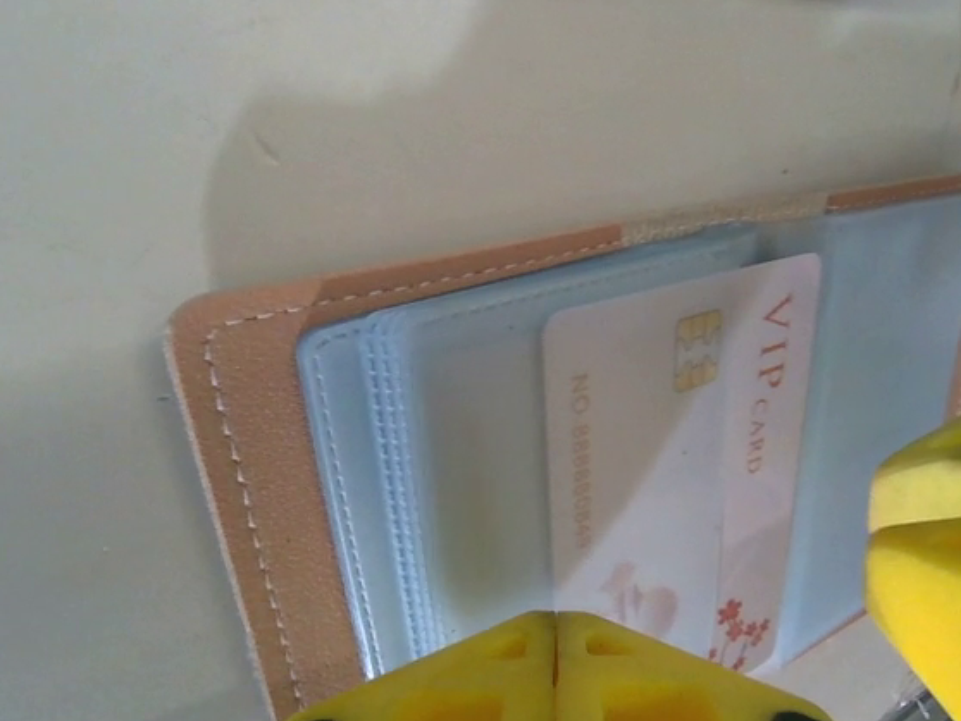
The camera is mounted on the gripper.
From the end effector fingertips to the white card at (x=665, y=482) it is 1 inch.
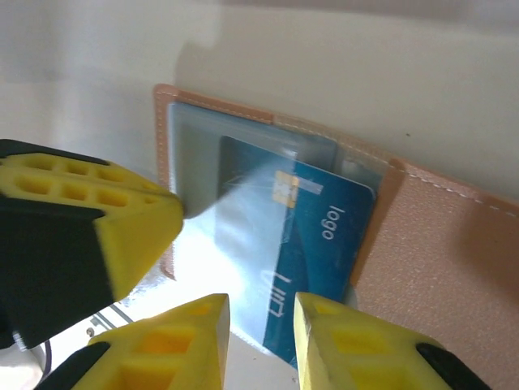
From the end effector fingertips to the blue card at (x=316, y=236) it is 1 inch.
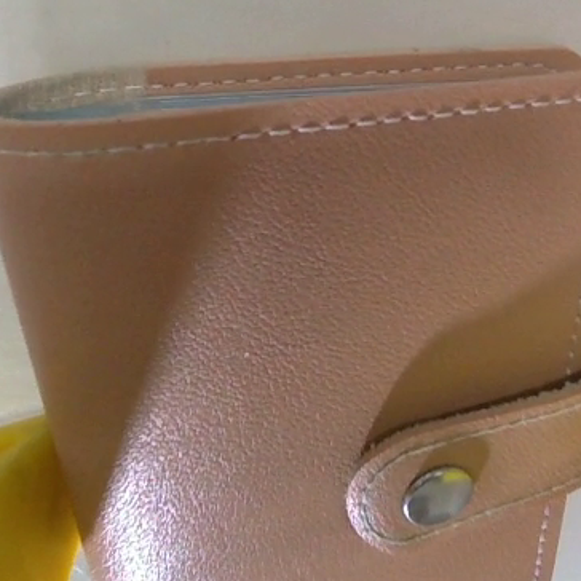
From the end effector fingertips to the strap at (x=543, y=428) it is 1 inch.
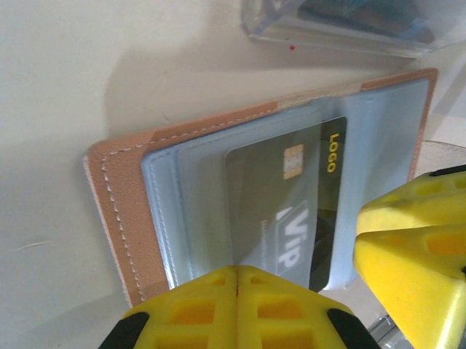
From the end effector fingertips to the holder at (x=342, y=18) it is 4 inches.
